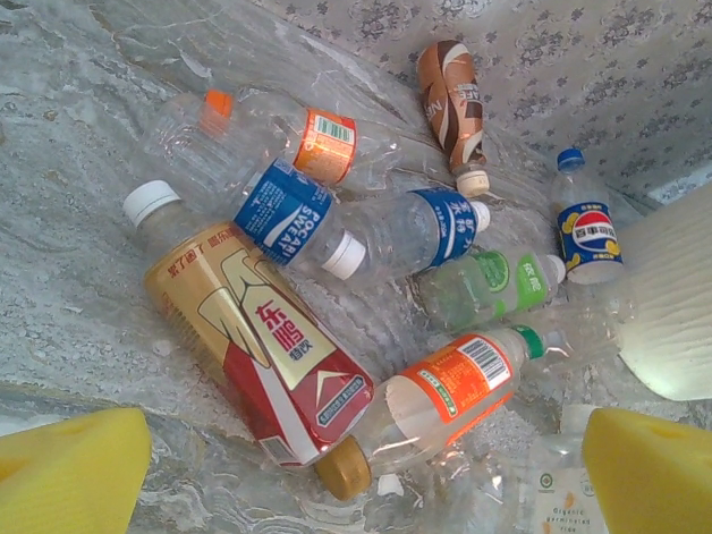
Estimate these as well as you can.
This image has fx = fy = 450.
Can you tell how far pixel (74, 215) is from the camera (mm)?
275 mm
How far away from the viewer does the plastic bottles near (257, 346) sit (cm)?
24 cm
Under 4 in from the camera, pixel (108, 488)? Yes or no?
yes
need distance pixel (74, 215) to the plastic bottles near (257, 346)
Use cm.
15 cm
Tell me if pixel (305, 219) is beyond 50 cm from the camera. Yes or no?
no
